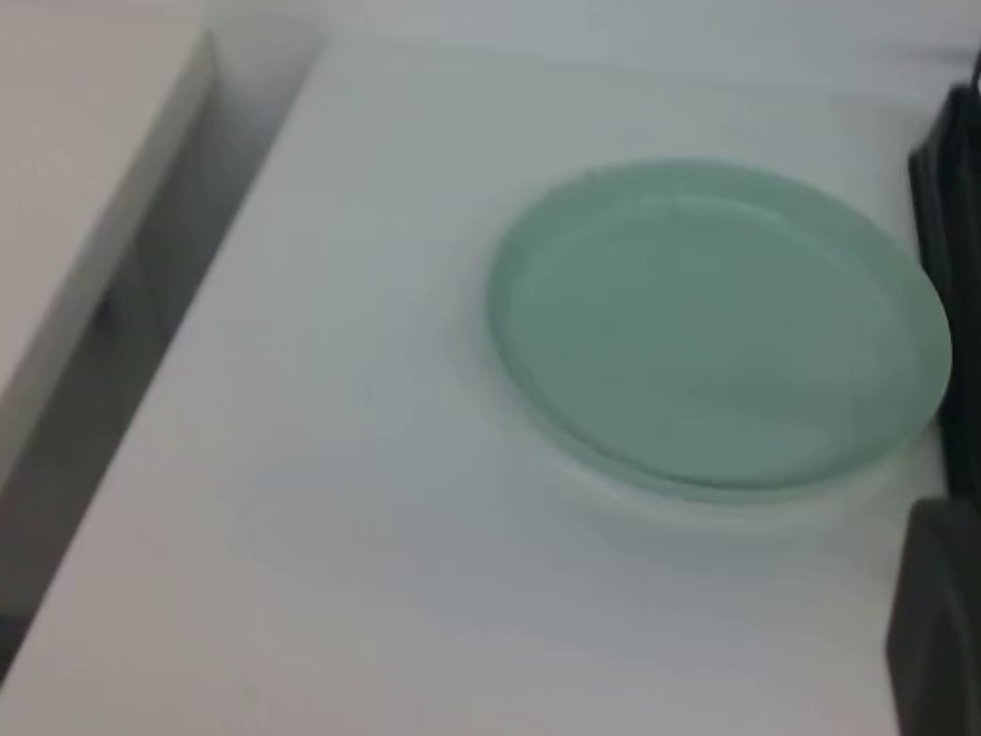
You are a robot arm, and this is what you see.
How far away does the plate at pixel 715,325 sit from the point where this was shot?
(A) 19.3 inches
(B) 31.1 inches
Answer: (A) 19.3 inches
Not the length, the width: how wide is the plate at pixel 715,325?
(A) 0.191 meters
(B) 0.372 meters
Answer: (A) 0.191 meters
